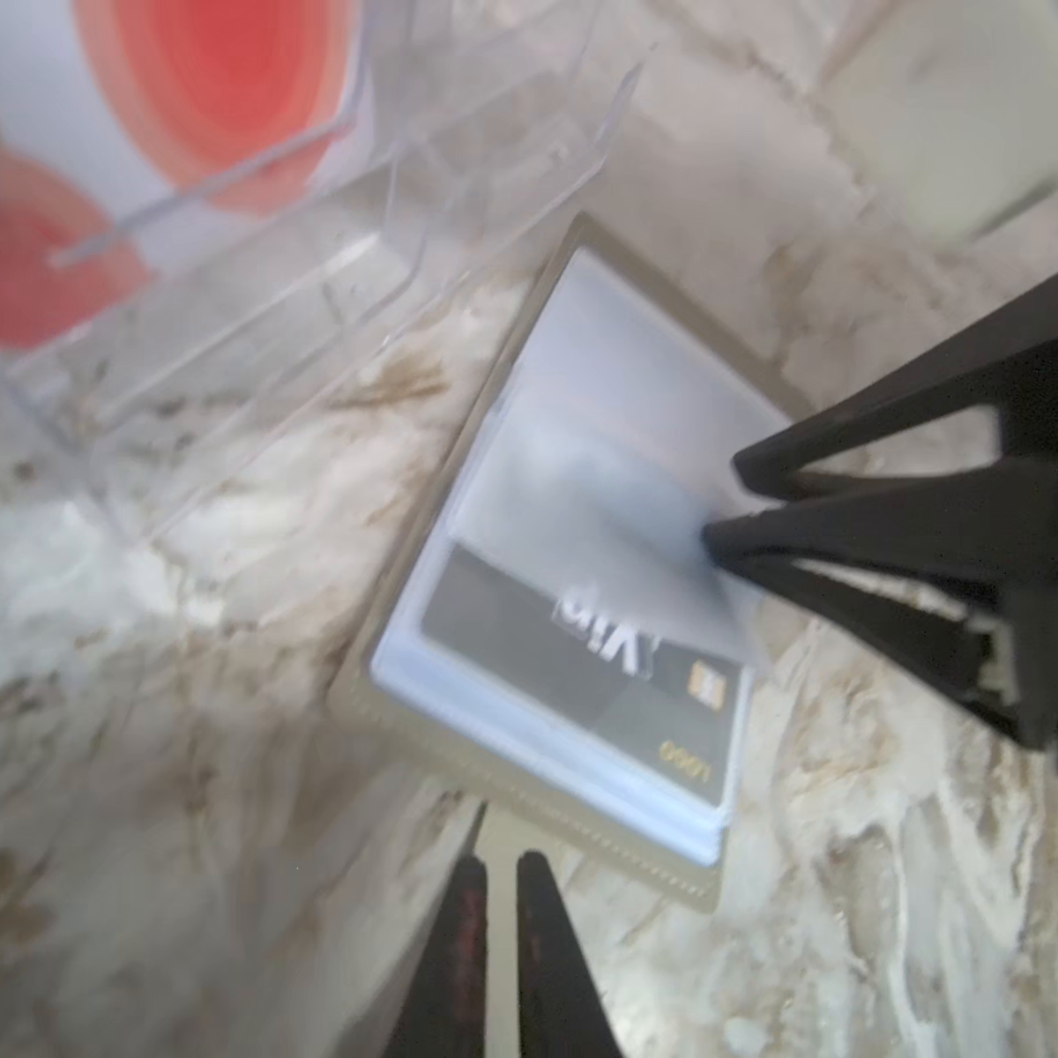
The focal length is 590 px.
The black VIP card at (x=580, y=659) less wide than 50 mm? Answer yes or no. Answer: yes
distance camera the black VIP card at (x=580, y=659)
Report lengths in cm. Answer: 14.5
